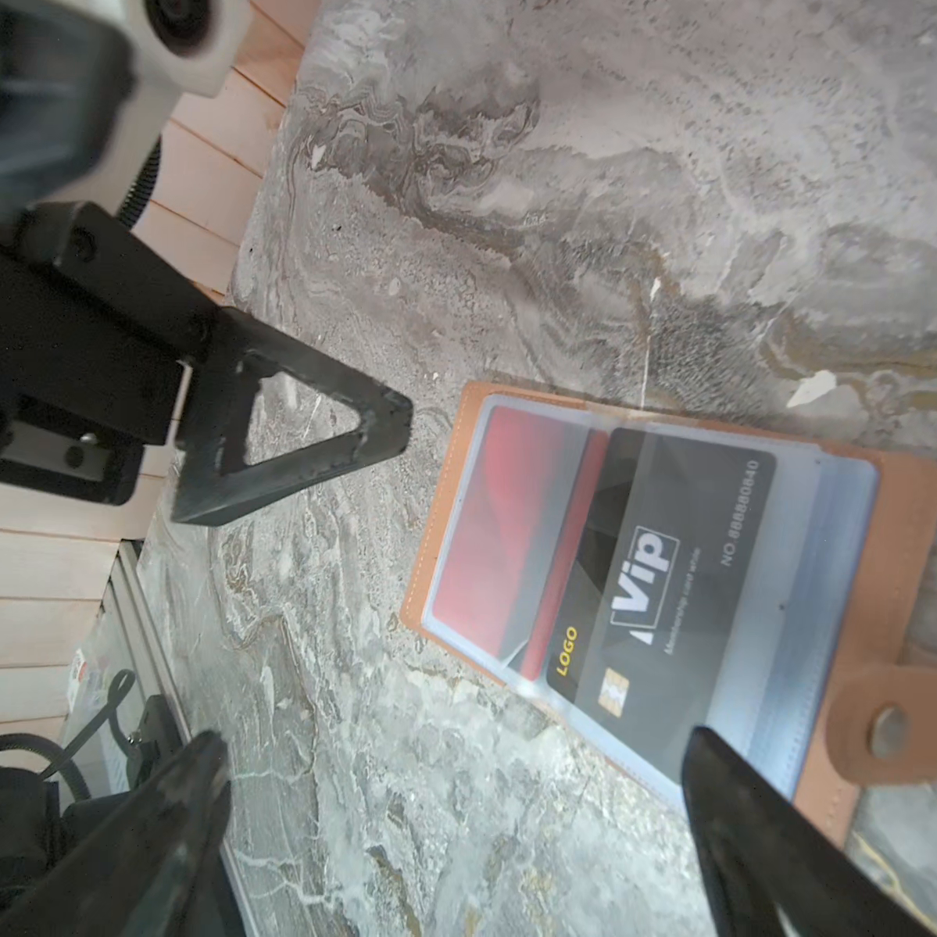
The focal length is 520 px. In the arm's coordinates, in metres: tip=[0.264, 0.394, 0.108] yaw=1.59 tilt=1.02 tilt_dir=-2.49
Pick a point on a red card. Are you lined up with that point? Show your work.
Red card: at (501, 520)
Where the gripper would land if lowered vertically: (660, 714)
Error right in the image ≈ -0.056 m
Error up in the image ≈ 0.060 m
Image right, in the arm's axes = (cos(yaw), sin(yaw)) = (cos(1.59), sin(1.59)) = (-0.019, 1.000)
Image up, in the arm's axes = (-sin(yaw), cos(yaw)) = (-1.000, -0.019)
Move = error right · image right + error up · image up = -0.056 · (-0.019, 1.000) + 0.060 · (-1.000, -0.019) = (-0.059, -0.057) m
New position = tip + move = (0.264, 0.394) + (-0.059, -0.057) = (0.205, 0.337) m
Length of the move = √((-0.059)² + (-0.057)²) = 0.082 m
Lined up (within 0.02 m)? 0.082 ≥ 0.02, so no
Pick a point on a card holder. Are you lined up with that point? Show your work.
Card holder: at (908, 550)
Where the gripper would land if lowered vertically: (660, 714)
Error right in the image ≈ 0.063 m
Error up in the image ≈ 0.039 m
Image right, in the arm's axes = (cos(yaw), sin(yaw)) = (cos(1.59), sin(1.59)) = (-0.019, 1.000)
Image up, in the arm's axes = (-sin(yaw), cos(yaw)) = (-1.000, -0.019)
Move = error right · image right + error up · image up = 0.063 · (-0.019, 1.000) + 0.039 · (-1.000, -0.019) = (-0.040, 0.062) m
New position = tip + move = (0.264, 0.394) + (-0.040, 0.062) = (0.224, 0.456) m
Length of the move = √((-0.040)² + 0.062²) = 0.074 m
Lined up (within 0.02 m)? 0.074 ≥ 0.02, so no
